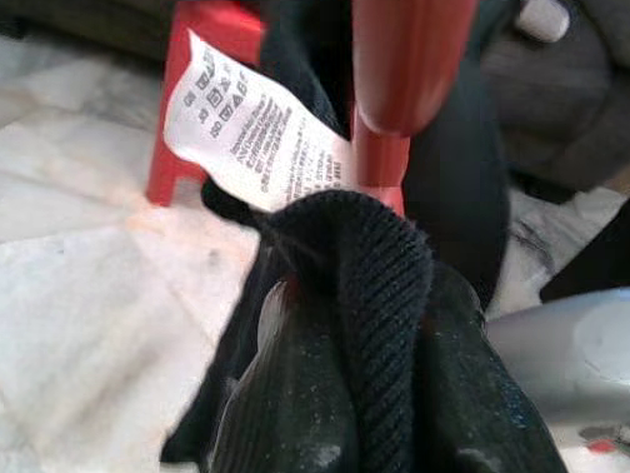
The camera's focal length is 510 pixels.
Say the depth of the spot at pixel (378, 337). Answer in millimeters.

58

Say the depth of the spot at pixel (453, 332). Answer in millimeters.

63

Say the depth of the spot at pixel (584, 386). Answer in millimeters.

258

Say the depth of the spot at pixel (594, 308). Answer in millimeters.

271

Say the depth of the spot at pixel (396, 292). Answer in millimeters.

61

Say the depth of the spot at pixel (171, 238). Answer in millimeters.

1016

